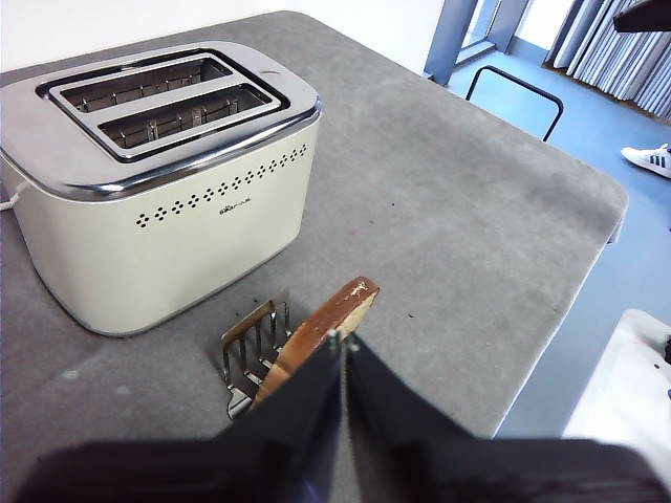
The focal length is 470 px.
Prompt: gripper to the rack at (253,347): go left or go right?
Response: left

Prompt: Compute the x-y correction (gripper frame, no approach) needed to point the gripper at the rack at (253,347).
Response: Shift 8.5 cm to the left and 16.9 cm down.

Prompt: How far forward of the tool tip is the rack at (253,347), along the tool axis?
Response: 27.3 cm in the pointing direction.

